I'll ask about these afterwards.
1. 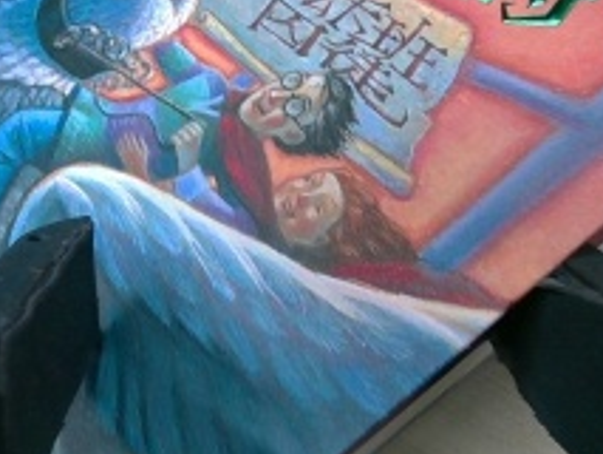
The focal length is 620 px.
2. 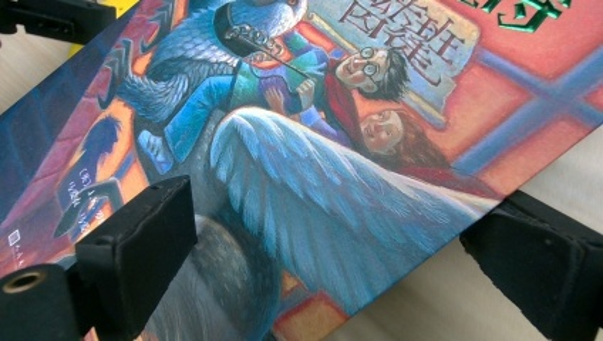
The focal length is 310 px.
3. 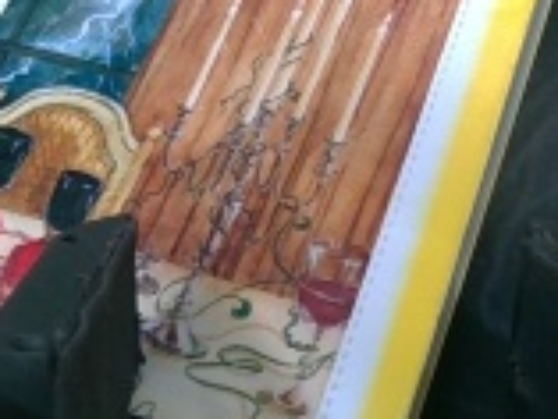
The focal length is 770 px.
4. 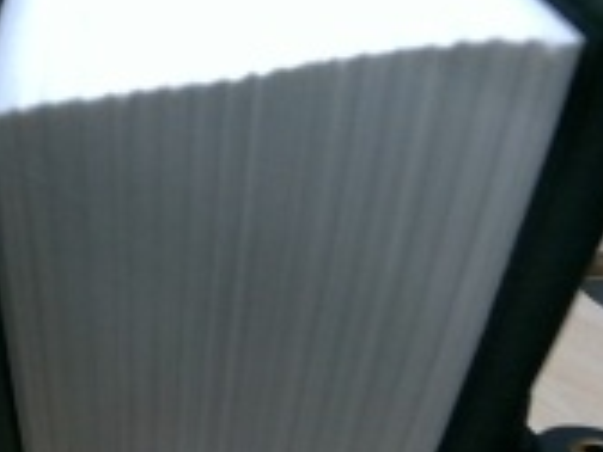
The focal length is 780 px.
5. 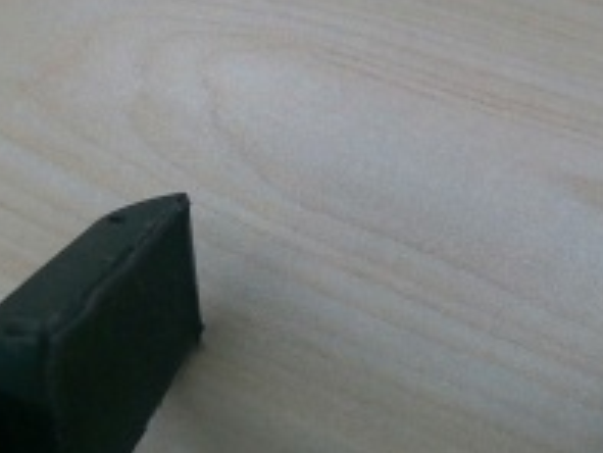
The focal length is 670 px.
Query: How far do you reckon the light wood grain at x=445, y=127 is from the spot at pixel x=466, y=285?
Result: approx 1.2 in
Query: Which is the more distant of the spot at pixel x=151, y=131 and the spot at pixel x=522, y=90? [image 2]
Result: Looks like the spot at pixel x=151, y=131.
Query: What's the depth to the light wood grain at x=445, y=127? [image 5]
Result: About 4.6 in.
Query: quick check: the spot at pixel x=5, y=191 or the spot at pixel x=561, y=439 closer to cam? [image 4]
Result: The closer one is the spot at pixel x=5, y=191.
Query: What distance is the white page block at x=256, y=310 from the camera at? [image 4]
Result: About 2.2 in.
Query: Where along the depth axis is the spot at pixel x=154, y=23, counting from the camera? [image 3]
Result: I'd estimate 5.9 in.
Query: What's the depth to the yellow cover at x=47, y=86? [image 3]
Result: Maybe 5.9 in.
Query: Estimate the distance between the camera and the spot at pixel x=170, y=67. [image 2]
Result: Looks like 5.2 in.
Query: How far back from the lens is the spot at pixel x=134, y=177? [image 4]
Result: I'd say 1.9 in.
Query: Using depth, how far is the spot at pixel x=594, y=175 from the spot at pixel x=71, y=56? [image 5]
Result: It comes to 4.0 in.
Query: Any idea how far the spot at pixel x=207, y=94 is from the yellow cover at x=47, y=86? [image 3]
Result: 1.4 in or so.
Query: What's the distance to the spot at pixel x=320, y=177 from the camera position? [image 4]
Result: I'd estimate 2.0 in.
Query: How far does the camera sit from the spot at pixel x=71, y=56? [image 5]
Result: 5.3 in, roughly.
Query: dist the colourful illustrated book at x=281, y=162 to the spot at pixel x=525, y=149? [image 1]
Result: Roughly 1.5 in in a straight line.
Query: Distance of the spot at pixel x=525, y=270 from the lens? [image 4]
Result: Depth: 2.3 in.
